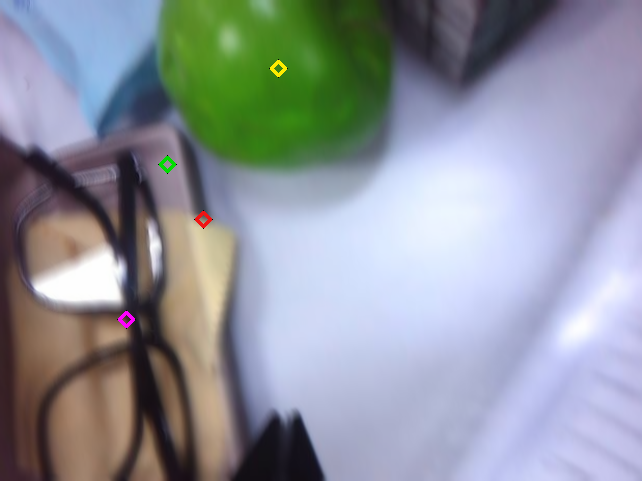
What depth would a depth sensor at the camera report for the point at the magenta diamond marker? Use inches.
7.3 inches

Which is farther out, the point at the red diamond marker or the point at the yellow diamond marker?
the point at the red diamond marker

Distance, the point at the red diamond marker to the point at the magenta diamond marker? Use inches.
1.9 inches

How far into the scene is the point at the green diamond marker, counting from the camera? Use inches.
7.9 inches

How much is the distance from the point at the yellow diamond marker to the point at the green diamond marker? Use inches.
3.5 inches

